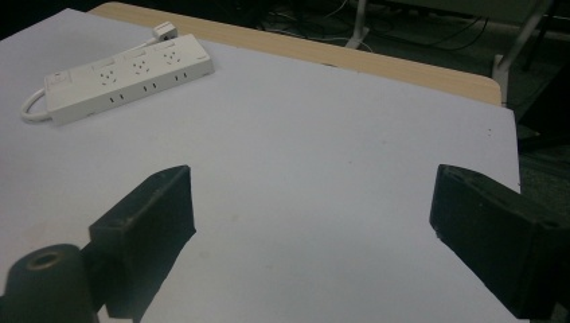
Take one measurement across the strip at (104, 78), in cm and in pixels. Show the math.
True span ≈ 25.3 cm
Edges: (22, 110), (200, 43)
Apparent span = √((200 − 22)² + (110 − 43)²) = 190 px
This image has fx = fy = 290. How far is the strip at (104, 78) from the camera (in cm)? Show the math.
Depth = focal length × true span / apparent span = 290 × 25.3 / 190 = 38.6 cm
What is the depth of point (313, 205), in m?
0.283
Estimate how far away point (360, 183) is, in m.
0.297
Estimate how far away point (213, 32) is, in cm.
54.8
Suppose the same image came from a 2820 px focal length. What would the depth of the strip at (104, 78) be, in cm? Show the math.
Depth = focal length × true span / apparent span = 2820 × 25.3 / 190 = 375.5 cm
